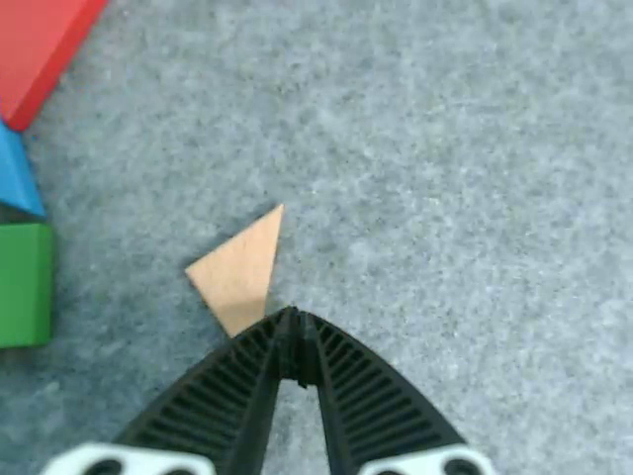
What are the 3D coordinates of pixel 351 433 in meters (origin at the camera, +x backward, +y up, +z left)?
(-0.081, -0.035, -0.004)

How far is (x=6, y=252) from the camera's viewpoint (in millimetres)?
127

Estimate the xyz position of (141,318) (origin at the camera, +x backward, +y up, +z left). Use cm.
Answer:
(-13.5, -2.4, 5.6)

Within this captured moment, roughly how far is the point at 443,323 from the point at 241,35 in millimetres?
114

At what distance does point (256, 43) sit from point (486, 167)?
86 millimetres

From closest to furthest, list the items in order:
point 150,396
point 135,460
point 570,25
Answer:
point 135,460
point 150,396
point 570,25

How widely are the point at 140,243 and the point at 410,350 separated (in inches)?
3.51

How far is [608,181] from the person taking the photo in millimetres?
145

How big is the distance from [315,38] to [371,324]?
3.78 inches

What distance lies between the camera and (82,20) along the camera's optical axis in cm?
14.1

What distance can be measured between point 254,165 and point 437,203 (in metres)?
0.060

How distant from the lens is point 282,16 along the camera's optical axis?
0.495ft

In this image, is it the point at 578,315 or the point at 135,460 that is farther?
the point at 578,315

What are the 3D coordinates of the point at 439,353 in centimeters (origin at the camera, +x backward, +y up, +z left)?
(-13.6, -3.5, -3.4)

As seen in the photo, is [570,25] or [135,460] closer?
[135,460]

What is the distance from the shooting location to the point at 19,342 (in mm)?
123

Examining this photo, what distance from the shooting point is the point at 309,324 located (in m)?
0.116

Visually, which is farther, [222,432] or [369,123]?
[369,123]

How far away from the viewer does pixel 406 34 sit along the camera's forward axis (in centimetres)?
15.1

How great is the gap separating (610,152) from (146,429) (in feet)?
0.508

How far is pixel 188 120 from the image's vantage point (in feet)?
0.473

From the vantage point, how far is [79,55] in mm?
146

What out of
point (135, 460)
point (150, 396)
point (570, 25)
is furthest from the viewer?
point (570, 25)
